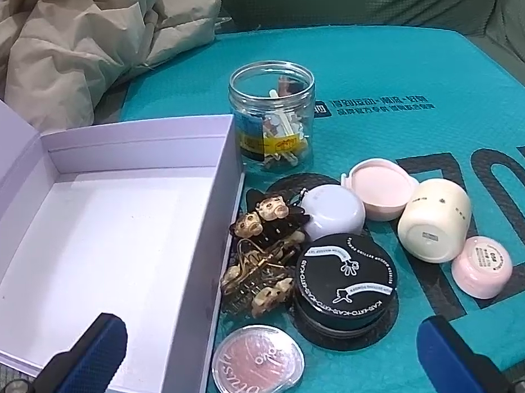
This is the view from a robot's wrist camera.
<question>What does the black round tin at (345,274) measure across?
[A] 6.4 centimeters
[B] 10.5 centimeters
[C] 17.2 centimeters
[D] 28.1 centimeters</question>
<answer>[A]</answer>
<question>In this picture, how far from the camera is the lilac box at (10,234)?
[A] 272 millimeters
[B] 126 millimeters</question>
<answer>[A]</answer>
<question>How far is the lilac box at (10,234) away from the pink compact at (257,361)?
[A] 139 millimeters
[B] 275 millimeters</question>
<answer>[B]</answer>
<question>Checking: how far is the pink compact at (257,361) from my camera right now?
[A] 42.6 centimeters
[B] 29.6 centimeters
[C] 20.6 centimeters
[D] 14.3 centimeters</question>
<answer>[C]</answer>
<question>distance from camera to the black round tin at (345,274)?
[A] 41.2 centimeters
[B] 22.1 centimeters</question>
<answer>[B]</answer>
